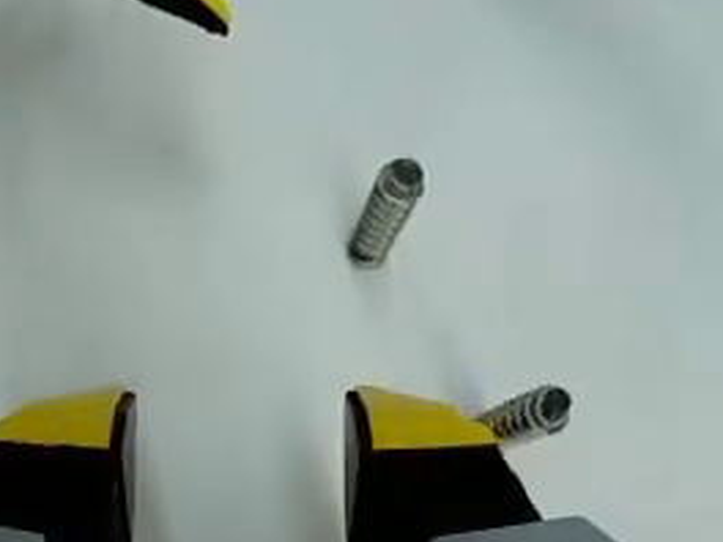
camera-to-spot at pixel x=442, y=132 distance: 0.268 metres
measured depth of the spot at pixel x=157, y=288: 0.206 metres
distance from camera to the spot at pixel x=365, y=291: 0.225 metres
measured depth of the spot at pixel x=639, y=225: 0.272 metres
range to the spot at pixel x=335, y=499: 0.190 metres
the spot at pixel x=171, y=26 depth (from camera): 0.261 metres
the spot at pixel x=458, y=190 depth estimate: 0.255 metres
